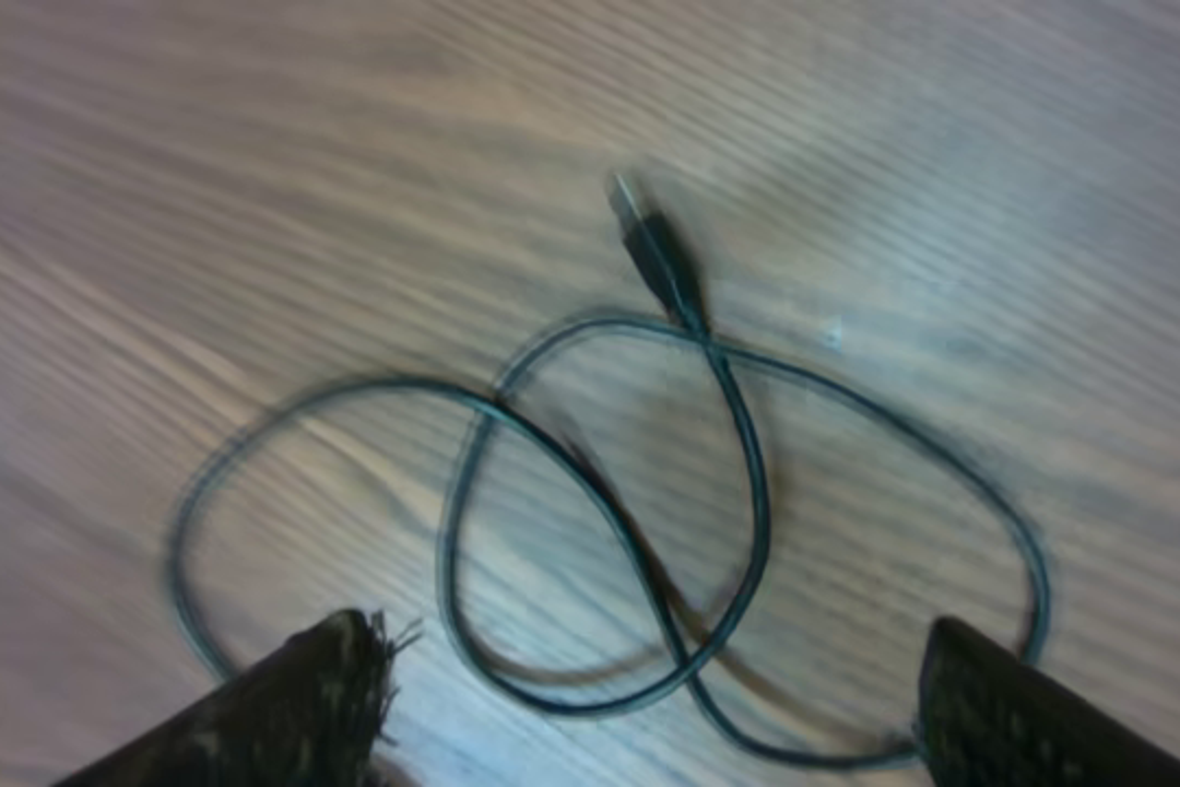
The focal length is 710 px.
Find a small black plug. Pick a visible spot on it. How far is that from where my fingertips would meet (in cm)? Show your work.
Where the fingertips would meet: at (658, 650), depth ≈ 9.5 cm
Small black plug: at (654, 243), depth ≈ 20.7 cm
Forward = object depth - fingertip depth = 20.7 - 9.5 = 11.2 cm
Right of the fingertips ≈ -0.1 cm
Down from the fingertips ≈ -7.7 cm
Distance = √(forward² + right² + down²) = √(11.2² + (-0.1)² + (-7.7)²) = 13.6 cm
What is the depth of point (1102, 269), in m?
0.19
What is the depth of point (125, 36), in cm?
22.6
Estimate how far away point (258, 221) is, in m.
0.23
